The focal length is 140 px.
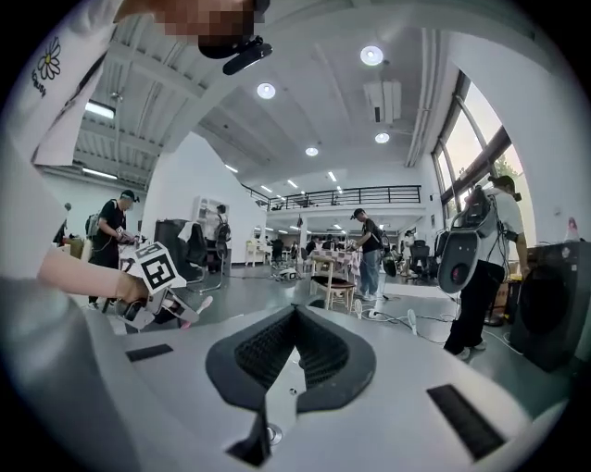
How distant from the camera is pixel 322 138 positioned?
5.419 m

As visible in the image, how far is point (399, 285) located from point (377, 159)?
17.423 feet

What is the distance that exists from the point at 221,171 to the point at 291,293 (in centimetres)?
376.2

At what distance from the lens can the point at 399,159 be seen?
15.450 ft

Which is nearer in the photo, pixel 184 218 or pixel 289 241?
pixel 184 218

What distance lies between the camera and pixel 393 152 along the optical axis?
15.656ft

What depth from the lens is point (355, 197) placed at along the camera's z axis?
579.5cm

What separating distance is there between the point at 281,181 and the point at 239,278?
6377 mm

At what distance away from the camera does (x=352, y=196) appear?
5.754 meters

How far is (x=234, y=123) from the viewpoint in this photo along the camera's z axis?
4671 mm

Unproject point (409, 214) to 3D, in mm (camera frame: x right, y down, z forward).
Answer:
(4362, -844, 4426)

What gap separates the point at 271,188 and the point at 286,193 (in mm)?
996

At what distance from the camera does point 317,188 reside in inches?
284.27

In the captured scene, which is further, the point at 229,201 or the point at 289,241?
the point at 289,241

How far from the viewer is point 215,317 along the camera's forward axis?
4.020 feet

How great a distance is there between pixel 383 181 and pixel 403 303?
5.311 meters

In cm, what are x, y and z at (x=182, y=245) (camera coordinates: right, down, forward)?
(-171.8, 14.3, 178.6)

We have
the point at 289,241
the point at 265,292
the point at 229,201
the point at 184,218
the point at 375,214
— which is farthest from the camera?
the point at 289,241

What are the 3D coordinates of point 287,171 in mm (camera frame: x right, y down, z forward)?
(-429, -3478, 7162)

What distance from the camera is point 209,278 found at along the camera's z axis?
2459 mm

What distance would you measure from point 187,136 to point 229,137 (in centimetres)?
366.7

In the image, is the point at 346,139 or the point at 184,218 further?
the point at 346,139

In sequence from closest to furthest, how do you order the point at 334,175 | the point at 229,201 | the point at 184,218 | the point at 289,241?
the point at 184,218 → the point at 229,201 → the point at 334,175 → the point at 289,241
